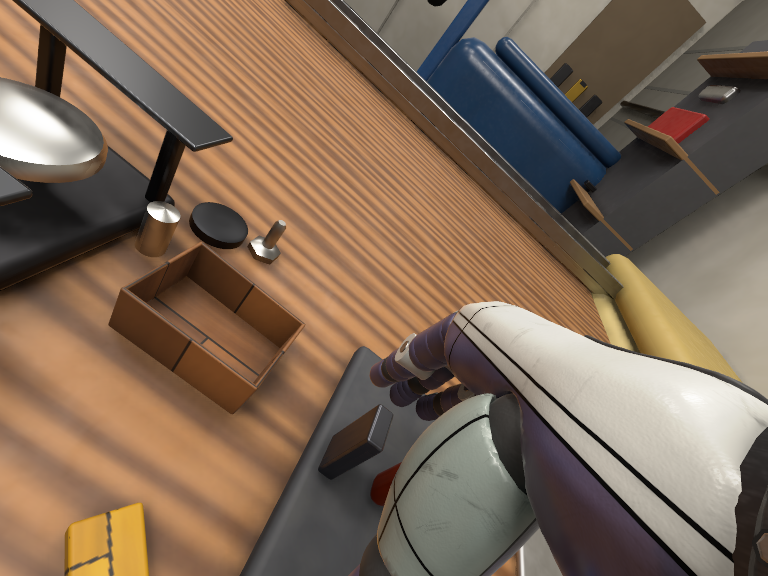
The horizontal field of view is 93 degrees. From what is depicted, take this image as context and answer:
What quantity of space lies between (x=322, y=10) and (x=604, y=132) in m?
5.292

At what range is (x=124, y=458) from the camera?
0.278 m

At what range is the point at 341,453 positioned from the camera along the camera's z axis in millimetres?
314

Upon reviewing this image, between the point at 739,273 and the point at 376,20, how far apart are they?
599.1 cm

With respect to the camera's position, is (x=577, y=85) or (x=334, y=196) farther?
(x=577, y=85)

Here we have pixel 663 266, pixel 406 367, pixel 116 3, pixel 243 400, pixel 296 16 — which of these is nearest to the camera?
pixel 406 367

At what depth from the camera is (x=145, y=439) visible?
294 millimetres

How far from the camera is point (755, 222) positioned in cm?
219.0

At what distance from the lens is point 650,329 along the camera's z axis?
1.267m

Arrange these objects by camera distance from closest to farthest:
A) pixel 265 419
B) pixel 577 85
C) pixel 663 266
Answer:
pixel 265 419
pixel 663 266
pixel 577 85

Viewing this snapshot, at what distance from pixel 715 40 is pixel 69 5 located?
20.920 ft

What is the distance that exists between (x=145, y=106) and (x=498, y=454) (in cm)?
40.1

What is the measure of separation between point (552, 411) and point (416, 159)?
1227mm

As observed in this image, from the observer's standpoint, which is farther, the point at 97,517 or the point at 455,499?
the point at 97,517

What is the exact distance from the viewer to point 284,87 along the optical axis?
2.913 ft

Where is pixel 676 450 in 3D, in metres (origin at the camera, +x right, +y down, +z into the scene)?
(0.040, 0.022, 0.049)

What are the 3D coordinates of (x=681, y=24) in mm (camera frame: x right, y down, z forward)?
(3949, -3497, 4825)

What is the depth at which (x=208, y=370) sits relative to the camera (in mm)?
319

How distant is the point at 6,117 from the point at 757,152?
314.3cm

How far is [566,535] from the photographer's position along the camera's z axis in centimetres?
5.7

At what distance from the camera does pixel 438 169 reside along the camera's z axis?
4.255 feet

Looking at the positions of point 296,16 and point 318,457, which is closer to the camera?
point 318,457

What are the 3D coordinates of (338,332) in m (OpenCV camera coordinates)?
(-0.063, 0.061, 0.501)
